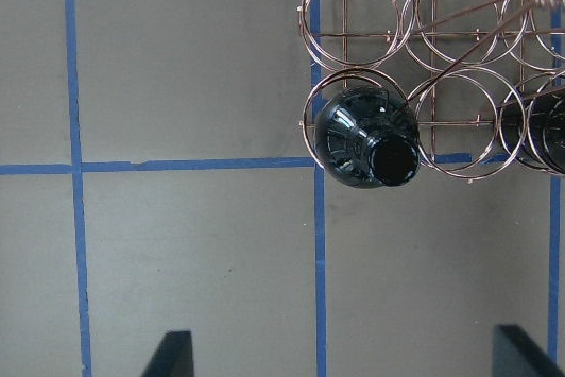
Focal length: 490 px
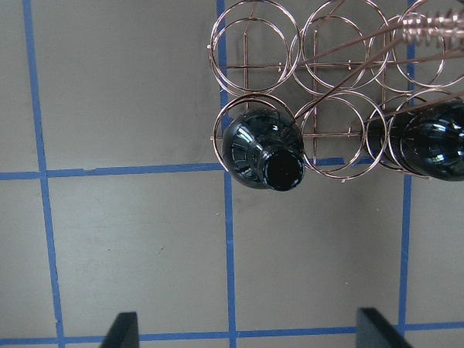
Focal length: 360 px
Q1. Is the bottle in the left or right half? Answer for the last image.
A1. Right

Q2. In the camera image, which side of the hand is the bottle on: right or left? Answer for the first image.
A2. Right

